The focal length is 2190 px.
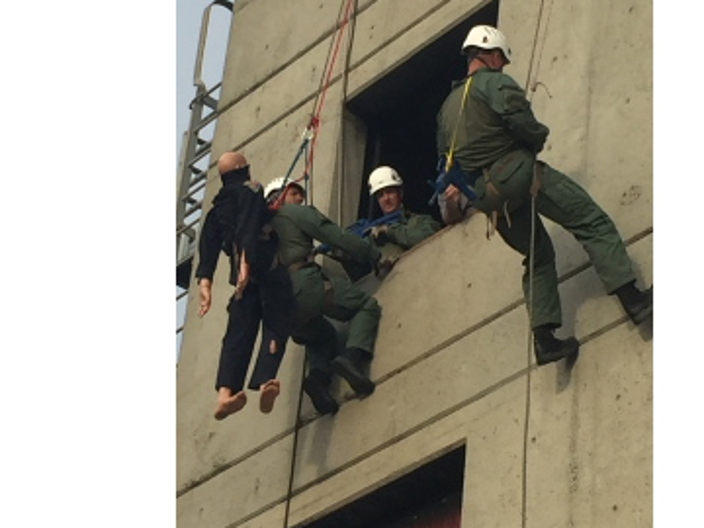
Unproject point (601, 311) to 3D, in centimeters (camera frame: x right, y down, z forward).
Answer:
(130, 25, 1135)

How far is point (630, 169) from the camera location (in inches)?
462

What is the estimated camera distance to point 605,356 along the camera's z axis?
11137 millimetres

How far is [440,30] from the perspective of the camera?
1415cm

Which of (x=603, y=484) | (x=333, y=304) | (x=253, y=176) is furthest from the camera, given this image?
(x=253, y=176)

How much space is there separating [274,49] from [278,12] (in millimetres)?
372

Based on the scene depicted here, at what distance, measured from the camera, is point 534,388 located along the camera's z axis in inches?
452

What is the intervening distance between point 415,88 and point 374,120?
1.34ft

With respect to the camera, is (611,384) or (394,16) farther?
(394,16)

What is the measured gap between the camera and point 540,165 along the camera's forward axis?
11.3m

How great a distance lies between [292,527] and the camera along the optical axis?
498 inches

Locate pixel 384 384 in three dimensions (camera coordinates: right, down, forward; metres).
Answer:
(0.19, 0.69, 12.61)

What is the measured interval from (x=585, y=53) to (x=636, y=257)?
1696mm

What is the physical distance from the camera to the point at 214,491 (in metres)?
13.5

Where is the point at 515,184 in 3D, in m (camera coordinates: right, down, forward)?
(0.84, -0.41, 11.19)

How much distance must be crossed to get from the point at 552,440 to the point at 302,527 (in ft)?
6.77

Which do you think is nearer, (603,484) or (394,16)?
(603,484)

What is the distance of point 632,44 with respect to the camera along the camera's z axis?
12325mm

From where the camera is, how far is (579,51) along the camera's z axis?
12.7 metres

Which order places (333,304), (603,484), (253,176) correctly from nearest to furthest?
(603,484), (333,304), (253,176)

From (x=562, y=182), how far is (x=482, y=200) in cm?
43

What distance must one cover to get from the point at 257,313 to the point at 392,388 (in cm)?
89

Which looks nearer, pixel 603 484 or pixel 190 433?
pixel 603 484
